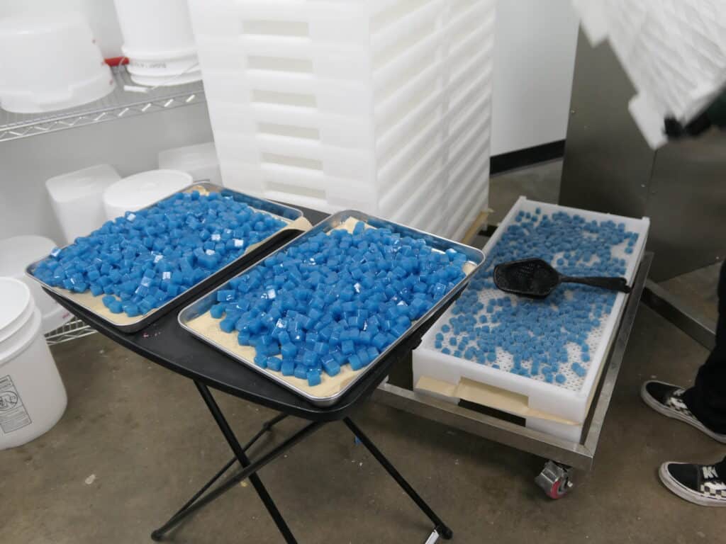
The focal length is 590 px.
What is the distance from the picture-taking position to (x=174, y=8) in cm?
155

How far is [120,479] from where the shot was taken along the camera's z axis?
4.82ft

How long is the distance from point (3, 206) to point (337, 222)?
4.32ft

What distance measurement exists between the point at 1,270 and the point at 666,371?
1951 mm

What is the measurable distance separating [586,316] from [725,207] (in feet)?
2.51

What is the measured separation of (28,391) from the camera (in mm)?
1527

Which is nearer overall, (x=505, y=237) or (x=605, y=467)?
(x=605, y=467)

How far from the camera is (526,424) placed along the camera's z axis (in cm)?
131

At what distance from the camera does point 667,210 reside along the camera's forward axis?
1.87m

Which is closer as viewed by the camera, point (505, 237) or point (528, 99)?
point (505, 237)

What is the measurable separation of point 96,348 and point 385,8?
139 cm

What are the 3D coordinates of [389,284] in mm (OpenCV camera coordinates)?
(42, 20, 925)

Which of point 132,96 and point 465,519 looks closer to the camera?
point 465,519

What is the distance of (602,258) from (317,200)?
0.85 metres

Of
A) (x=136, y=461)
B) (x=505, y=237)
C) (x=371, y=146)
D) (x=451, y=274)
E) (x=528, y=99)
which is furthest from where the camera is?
(x=528, y=99)

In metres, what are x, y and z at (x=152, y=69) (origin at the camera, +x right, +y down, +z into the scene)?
(-0.57, -0.55, 1.61)

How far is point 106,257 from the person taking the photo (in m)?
1.02

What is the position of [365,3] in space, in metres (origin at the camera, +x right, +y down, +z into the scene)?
(0.00, -0.50, 1.09)

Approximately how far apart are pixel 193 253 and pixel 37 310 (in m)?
0.78

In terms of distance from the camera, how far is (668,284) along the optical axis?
201 cm

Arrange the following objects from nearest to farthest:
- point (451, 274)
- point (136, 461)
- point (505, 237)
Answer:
1. point (451, 274)
2. point (136, 461)
3. point (505, 237)

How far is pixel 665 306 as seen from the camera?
1840mm

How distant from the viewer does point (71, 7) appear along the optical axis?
171 centimetres
